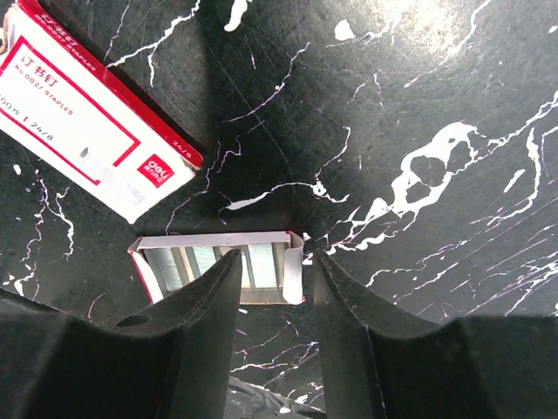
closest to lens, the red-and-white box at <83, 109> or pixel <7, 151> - The red-and-white box at <83, 109>.
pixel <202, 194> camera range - 0.141m.
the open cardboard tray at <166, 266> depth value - 0.157m.
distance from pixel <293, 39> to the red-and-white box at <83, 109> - 0.070m.
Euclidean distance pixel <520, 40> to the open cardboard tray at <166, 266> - 0.158m.
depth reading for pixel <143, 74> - 0.113m.
